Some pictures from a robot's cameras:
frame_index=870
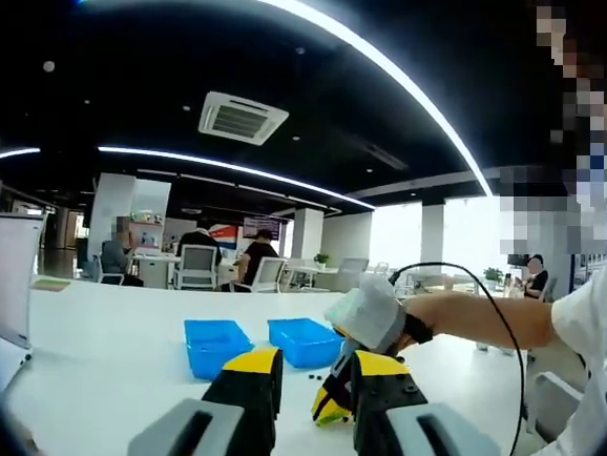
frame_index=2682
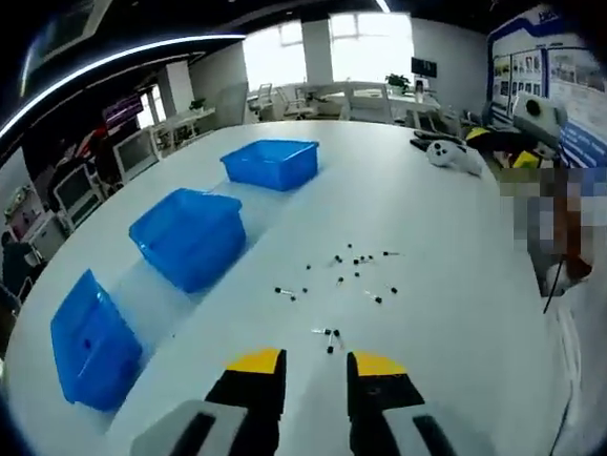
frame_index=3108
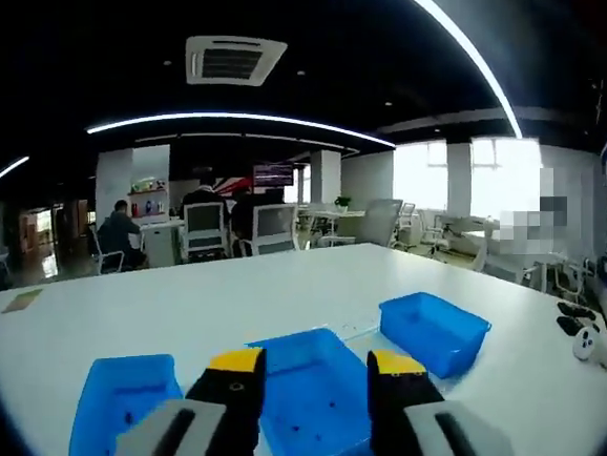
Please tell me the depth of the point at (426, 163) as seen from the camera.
427 centimetres.
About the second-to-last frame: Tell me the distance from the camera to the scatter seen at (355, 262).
23 centimetres or so.
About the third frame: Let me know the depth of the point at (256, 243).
The camera is 212 centimetres from the point at (256, 243).
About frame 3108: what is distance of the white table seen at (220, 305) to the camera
Estimated at 45 centimetres.
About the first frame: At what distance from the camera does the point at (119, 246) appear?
200 centimetres.
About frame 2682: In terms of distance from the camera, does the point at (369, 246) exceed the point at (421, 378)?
yes
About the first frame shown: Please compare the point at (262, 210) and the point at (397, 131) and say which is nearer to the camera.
The point at (397, 131) is closer to the camera.
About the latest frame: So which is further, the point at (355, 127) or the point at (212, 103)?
The more distant is the point at (355, 127).
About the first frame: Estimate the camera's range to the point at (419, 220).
I'd estimate 445 centimetres.
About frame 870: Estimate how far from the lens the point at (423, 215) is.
About 442 centimetres.
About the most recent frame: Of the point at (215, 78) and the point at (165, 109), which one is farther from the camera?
It would be the point at (165, 109).
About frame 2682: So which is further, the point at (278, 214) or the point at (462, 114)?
The point at (462, 114), by depth.
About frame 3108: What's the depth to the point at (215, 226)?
The depth is 238 centimetres.
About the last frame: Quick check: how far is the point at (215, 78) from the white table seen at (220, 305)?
About 259 centimetres.
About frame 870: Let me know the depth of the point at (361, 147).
Maybe 317 centimetres.
